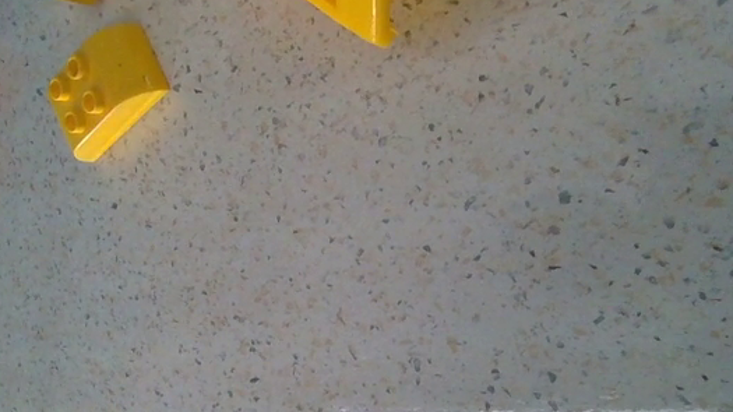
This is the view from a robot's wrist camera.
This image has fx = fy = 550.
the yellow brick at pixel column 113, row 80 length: 53 mm.
